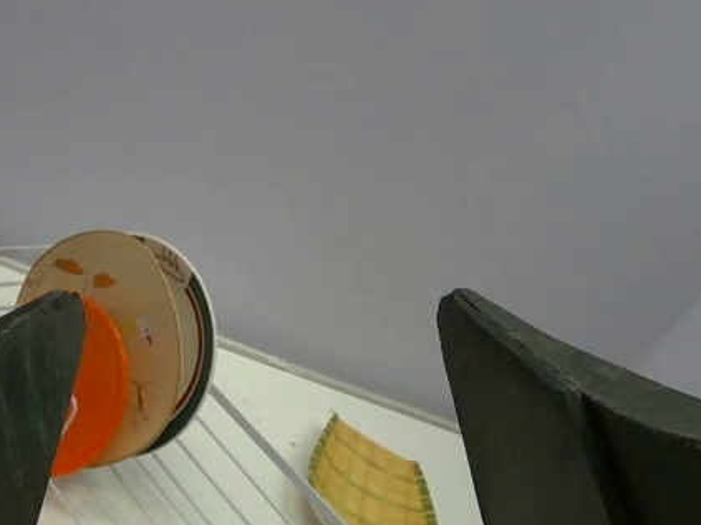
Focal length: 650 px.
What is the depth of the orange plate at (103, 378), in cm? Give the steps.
Actual span ≈ 11.6 cm
Edge pixels: (84, 466), (109, 319)
Span in pixels = √((109 − 84)² + (466 − 319)²) = 149 px
Distance = focal length × actual span / span in pixels = 650 × 11.6 / 149 = 50.6 cm
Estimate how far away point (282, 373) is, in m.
0.893
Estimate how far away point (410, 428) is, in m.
0.954
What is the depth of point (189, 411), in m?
0.530
